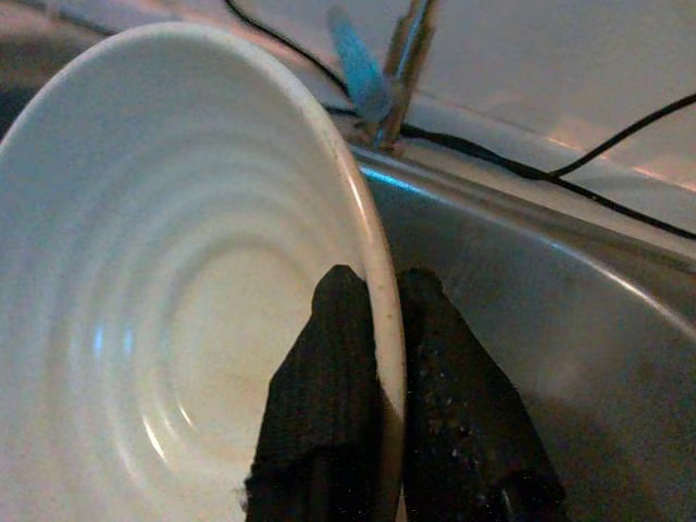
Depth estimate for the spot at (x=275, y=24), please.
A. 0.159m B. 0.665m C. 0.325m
C

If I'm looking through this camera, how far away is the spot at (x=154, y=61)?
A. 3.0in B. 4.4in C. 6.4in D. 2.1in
B

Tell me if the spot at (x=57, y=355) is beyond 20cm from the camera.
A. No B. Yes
A

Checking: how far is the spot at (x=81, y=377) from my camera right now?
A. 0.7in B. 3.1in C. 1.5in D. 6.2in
D

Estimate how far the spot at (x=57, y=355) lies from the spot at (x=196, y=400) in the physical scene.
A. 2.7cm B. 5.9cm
B

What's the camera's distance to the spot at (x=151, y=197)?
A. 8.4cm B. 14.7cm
B

